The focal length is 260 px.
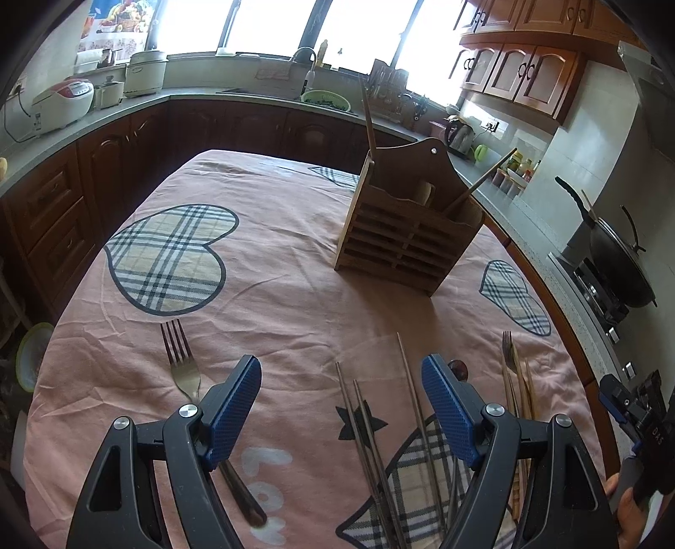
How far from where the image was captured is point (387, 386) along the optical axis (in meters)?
0.23

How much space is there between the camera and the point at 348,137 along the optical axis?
1.22 m

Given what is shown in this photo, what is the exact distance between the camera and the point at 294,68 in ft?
4.12

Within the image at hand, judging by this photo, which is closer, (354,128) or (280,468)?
(280,468)

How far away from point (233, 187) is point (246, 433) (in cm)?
37.8

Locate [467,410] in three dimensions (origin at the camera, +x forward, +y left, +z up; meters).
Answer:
(0.073, -0.042, -0.041)

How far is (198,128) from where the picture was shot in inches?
41.41

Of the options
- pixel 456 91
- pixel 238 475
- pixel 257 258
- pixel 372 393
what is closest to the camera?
pixel 238 475

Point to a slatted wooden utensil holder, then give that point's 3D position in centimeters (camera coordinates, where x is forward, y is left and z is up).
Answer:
[405,237], at (28.5, -7.3, 5.9)

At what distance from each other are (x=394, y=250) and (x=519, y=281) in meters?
0.36

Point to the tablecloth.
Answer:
[270,296]

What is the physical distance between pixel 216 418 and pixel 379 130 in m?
1.46

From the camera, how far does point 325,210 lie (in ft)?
1.35

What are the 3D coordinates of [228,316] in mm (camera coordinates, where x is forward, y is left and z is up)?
(226, 106, -26)

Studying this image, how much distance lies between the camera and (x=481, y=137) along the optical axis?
1411 mm

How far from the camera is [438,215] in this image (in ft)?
0.86

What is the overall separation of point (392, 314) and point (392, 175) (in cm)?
16.7

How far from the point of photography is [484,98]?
121.9 cm

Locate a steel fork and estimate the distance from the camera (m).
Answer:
(182, 363), 0.179 m

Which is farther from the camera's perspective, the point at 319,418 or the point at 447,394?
the point at 319,418
